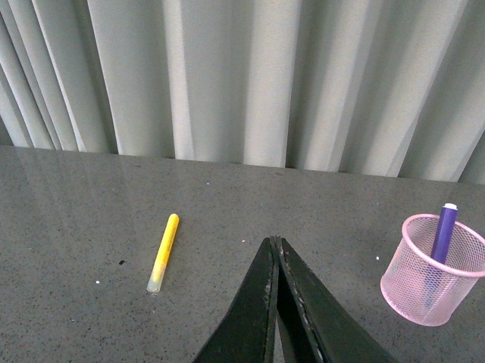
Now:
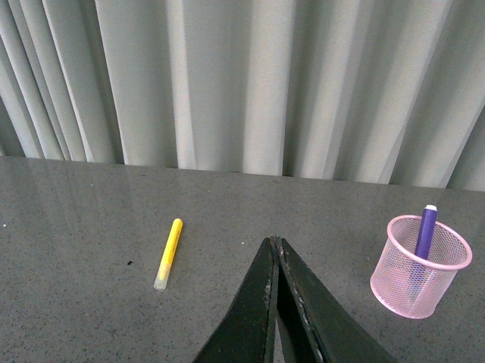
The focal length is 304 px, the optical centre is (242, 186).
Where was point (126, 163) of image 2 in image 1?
[120, 153]
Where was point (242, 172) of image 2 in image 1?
[243, 164]
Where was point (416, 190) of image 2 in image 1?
[427, 184]
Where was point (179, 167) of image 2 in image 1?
[177, 158]
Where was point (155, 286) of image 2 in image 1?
[149, 288]
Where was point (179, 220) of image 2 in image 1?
[175, 215]
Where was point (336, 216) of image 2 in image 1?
[342, 212]
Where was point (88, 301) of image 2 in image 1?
[75, 305]
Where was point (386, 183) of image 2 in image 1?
[395, 176]
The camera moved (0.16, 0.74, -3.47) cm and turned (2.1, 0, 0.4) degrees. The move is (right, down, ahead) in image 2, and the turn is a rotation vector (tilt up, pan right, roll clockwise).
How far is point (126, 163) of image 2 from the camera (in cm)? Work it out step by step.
Same point in image 1: (120, 153)
Lens distortion: small
Corrected for the turn = (120, 153) rotated by (-2.1, 0, -0.4) degrees = (120, 165)
Shift in x = 120 - 126 = -6 px, too small to triangulate
Depth ≈ 67.6 cm
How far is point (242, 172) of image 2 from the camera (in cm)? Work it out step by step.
Same point in image 1: (243, 164)
Lens distortion: small
Corrected for the turn = (243, 164) rotated by (-2.1, 0, -0.4) degrees = (243, 175)
Shift in y = 175 - 172 = 3 px, too small to triangulate
Depth ≈ 70.4 cm
